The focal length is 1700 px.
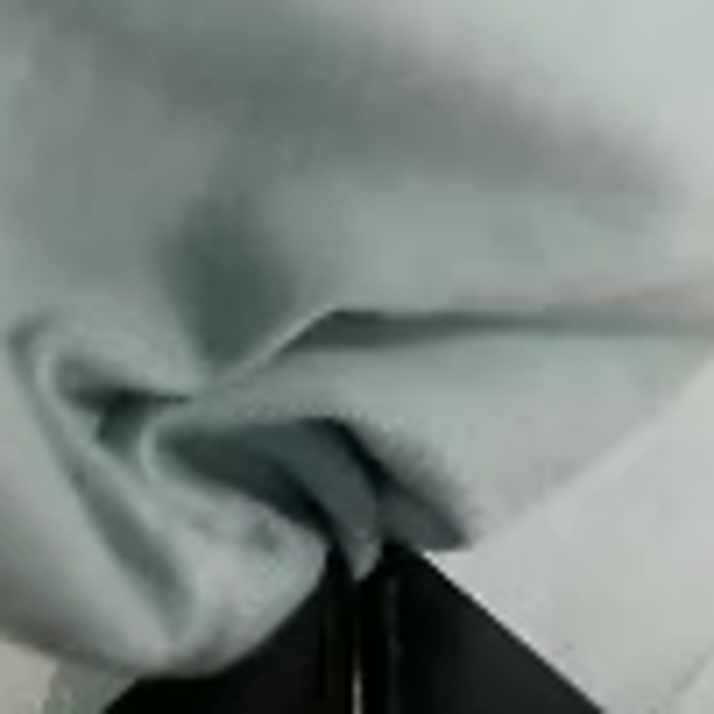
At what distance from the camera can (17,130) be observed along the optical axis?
11.6cm

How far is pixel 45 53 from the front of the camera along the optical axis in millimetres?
114

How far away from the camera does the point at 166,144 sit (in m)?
0.123

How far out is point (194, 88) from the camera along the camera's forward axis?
0.401ft

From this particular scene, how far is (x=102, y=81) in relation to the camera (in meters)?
0.118

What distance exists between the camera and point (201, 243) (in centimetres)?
12.7

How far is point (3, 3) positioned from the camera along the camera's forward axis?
0.109 metres

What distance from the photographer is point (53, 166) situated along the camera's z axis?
0.119 meters

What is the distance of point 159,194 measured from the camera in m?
0.125
